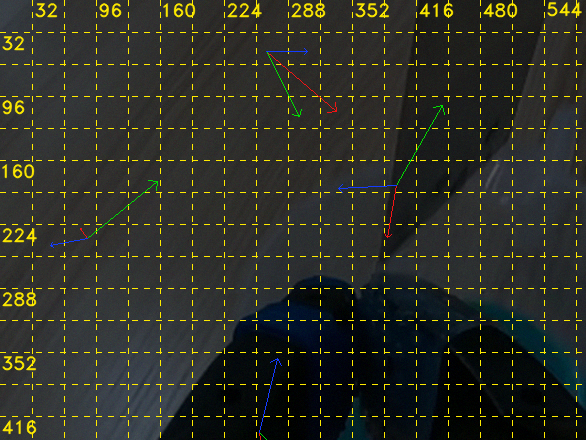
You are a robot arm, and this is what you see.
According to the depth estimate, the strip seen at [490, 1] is 12 centimetres from the camera.
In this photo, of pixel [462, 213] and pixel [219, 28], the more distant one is pixel [219, 28].
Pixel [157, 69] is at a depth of 42 centimetres.
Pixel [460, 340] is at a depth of 10 centimetres.
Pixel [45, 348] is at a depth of 30 centimetres.
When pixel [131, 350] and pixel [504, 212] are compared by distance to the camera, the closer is pixel [504, 212].
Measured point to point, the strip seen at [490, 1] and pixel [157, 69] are 32 centimetres apart.
